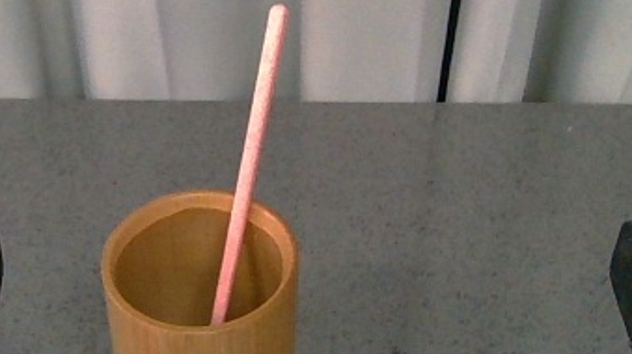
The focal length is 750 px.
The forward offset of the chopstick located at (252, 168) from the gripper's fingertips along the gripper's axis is 0.18 meters.
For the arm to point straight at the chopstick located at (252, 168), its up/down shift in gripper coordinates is 0.13 meters down.
